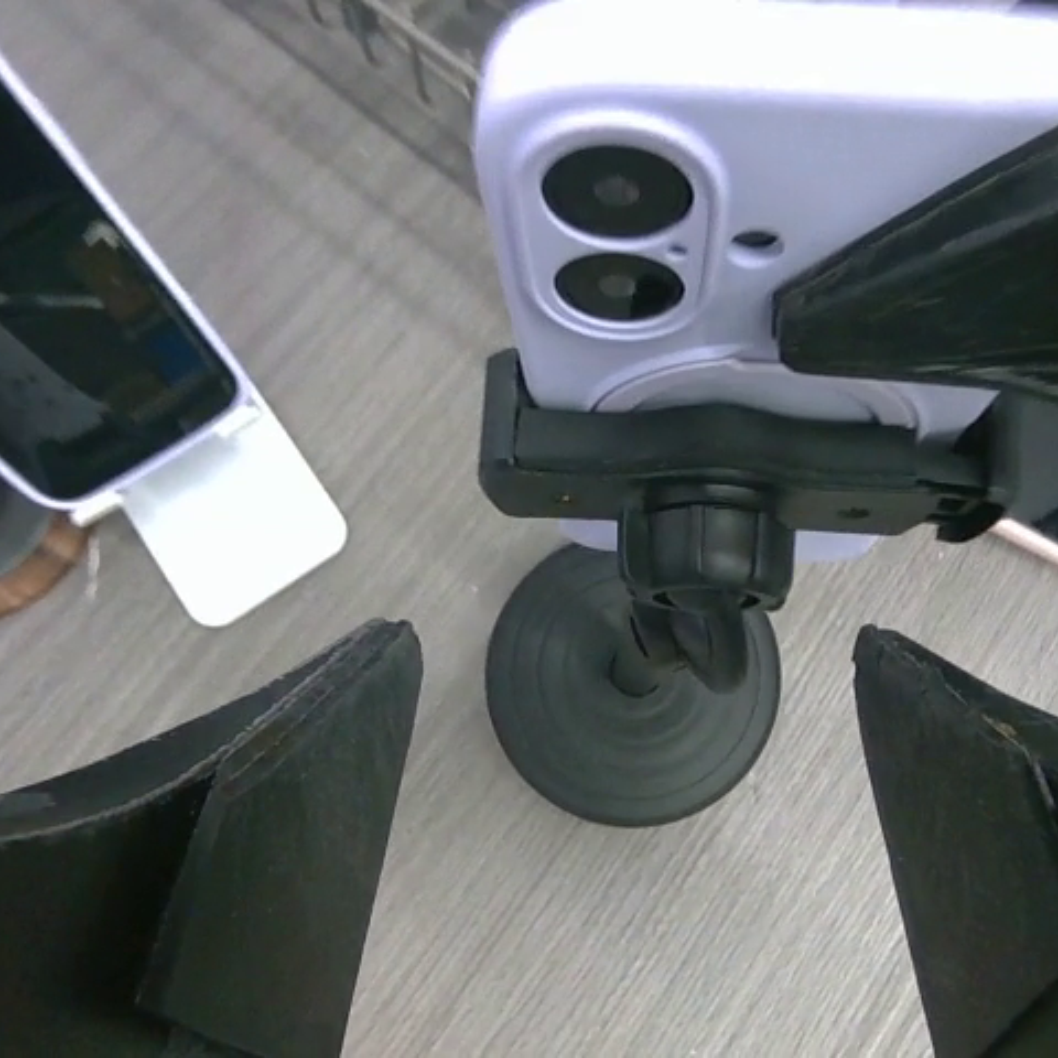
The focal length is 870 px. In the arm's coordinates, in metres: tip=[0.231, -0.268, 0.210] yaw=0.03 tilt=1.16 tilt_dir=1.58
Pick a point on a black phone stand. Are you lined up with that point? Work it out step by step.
Black phone stand: pixel (596, 671)
Where the gripper would land if lowered straight down: (613, 715)
Gap right in the picture ~ -0.006 m
Gap up in the picture ~ 0.017 m
Picture right, in the arm's axes = (cos(yaw), sin(yaw)) = (cos(0.03), sin(0.03)) = (1.000, 0.030)
Picture up, in the arm's axes = (-sin(yaw), cos(yaw)) = (-0.030, 1.000)
Move = gap right * picture right + gap up * picture up = -0.006 * (1.000, 0.030) + 0.017 * (-0.030, 1.000) = (-0.007, 0.017) m
Goal = tip + move = (0.231, -0.268) + (-0.007, 0.017) = (0.224, -0.251) m
Length of the move = sqrt((-0.007)**2 + 0.017**2) = 0.018 m
Lined up (within 0.02 m)? 0.018 < 0.02, so yes
